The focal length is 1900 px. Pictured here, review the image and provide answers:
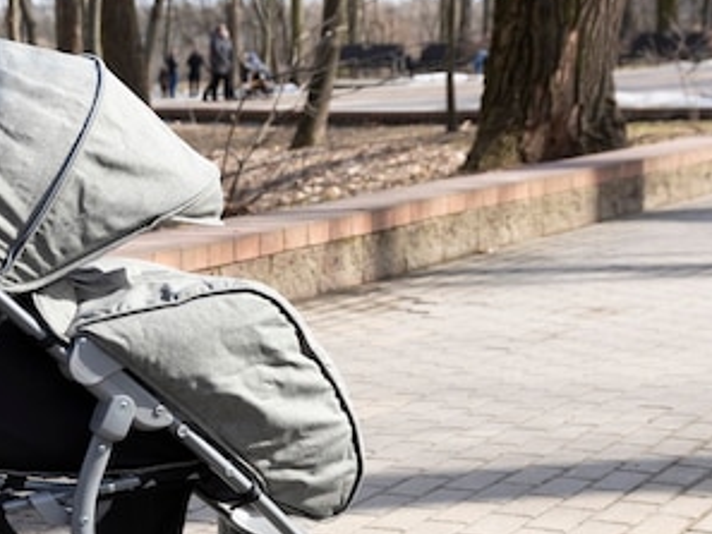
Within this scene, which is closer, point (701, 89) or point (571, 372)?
point (571, 372)

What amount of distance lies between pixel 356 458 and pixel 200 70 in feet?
173

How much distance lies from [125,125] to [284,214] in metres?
7.33

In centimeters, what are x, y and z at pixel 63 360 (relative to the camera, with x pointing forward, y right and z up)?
(334, -52, -17)

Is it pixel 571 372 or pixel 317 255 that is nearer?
pixel 571 372

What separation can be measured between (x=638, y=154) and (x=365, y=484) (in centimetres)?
883

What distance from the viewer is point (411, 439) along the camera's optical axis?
6.85m

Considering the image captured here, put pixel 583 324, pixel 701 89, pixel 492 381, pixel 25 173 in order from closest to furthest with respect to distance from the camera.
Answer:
pixel 25 173
pixel 492 381
pixel 583 324
pixel 701 89

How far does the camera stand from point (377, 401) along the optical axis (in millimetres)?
7575

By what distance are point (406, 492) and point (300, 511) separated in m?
2.43

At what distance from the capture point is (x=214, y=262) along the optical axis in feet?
30.3

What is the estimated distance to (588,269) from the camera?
11.4 metres

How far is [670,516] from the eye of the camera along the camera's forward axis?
226 inches

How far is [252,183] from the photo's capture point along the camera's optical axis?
17.7m

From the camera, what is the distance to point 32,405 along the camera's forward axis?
3411 mm

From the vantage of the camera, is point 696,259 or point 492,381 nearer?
point 492,381

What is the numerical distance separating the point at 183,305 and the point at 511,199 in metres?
9.21

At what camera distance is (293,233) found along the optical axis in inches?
395

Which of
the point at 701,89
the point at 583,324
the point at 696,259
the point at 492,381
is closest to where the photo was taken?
the point at 492,381

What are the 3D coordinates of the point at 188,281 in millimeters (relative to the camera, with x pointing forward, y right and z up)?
(3563, -315, -27)

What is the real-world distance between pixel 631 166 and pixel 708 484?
325 inches

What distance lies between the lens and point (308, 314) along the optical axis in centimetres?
980

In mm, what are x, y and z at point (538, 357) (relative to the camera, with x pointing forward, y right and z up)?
(8482, 803, -404)
